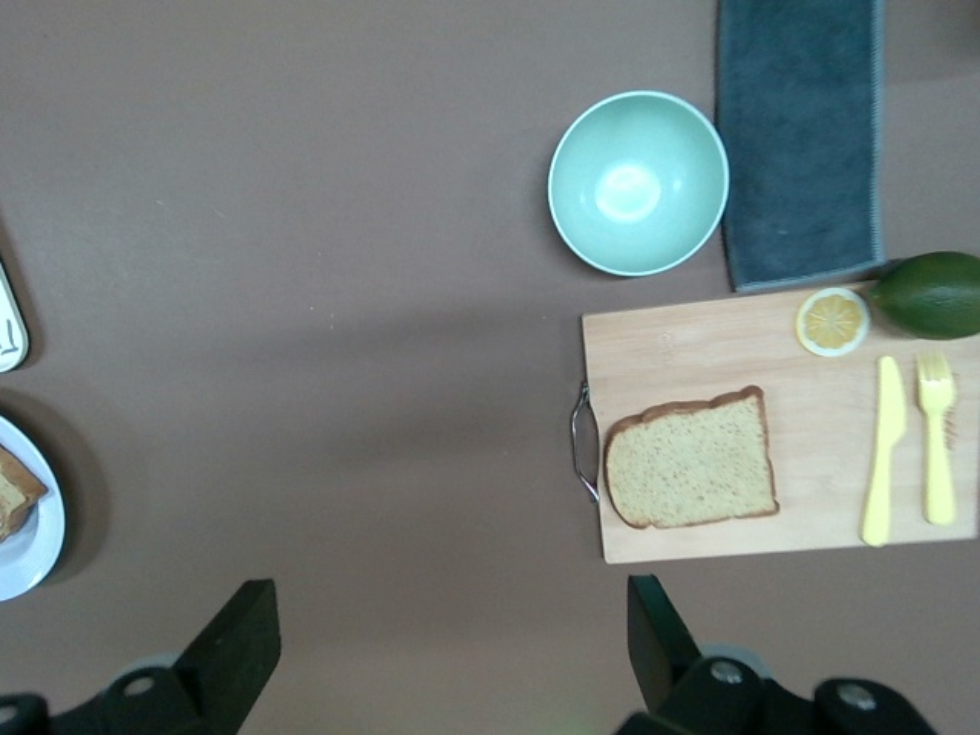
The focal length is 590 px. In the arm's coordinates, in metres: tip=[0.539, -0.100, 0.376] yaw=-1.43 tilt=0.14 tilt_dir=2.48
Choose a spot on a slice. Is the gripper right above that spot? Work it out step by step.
Slice: at (685, 463)
Where the gripper would land: (519, 348)
Gap right in the image ≈ 0.147 m
Gap up in the image ≈ -0.101 m
Image right, in the arm's axes = (cos(yaw), sin(yaw)) = (cos(-1.43), sin(-1.43)) = (0.140, -0.990)
Image up, in the arm's axes = (-sin(yaw), cos(yaw)) = (0.990, 0.140)
Move = gap right * image right + gap up * image up = 0.147 * (0.140, -0.990) + (-0.101) * (0.990, 0.140) = (-0.079, -0.160) m
Target = tip + move = (0.539, -0.100) + (-0.079, -0.160) = (0.460, -0.260) m
Distance to move = sqrt((-0.079)^2 + (-0.160)^2) = 0.178 m
Lined up (within 0.02 m)? 0.178 >= 0.02, so no
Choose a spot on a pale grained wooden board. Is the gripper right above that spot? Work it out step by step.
Pale grained wooden board: at (689, 351)
Where the gripper would land: (519, 348)
Gap right in the image ≈ 0.146 m
Gap up in the image ≈ -0.001 m
Image right, in the arm's axes = (cos(yaw), sin(yaw)) = (cos(-1.43), sin(-1.43)) = (0.140, -0.990)
Image up, in the arm's axes = (-sin(yaw), cos(yaw)) = (0.990, 0.140)
Move = gap right * image right + gap up * image up = 0.146 * (0.140, -0.990) + (-0.001) * (0.990, 0.140) = (0.019, -0.145) m
Target = tip + move = (0.539, -0.100) + (0.019, -0.145) = (0.558, -0.245) m
Distance to move = sqrt(0.019^2 + (-0.145)^2) = 0.146 m
Lined up (within 0.02 m)? 0.146 >= 0.02, so no
